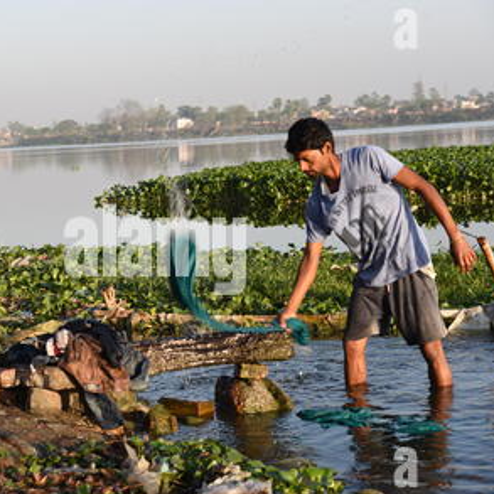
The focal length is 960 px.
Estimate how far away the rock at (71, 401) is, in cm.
709.0
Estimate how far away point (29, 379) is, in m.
7.062
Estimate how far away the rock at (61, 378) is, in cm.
703.1
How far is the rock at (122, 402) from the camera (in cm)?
715.6
